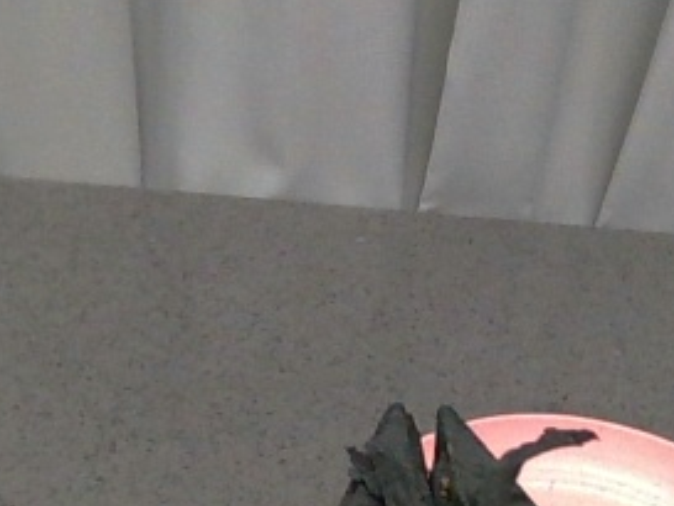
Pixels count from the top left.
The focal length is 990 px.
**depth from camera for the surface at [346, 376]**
~21.5 in

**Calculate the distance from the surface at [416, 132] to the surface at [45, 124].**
~10.2 in

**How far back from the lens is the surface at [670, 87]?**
~24.9 in

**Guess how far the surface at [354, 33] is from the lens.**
~25.0 in

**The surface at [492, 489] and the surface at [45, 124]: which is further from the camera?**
The surface at [45, 124]

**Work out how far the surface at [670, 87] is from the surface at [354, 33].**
~8.0 in

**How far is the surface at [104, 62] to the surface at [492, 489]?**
~24.3 in

